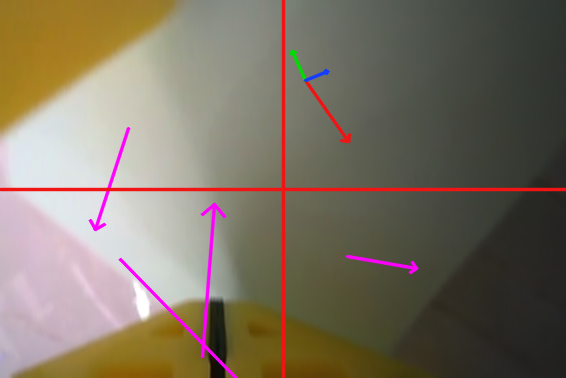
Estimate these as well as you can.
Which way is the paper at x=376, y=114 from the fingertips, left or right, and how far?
From here, 19 millimetres right.
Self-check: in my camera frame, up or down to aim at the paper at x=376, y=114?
Should be up.
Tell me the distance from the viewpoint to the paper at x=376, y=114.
The depth is 66 millimetres.
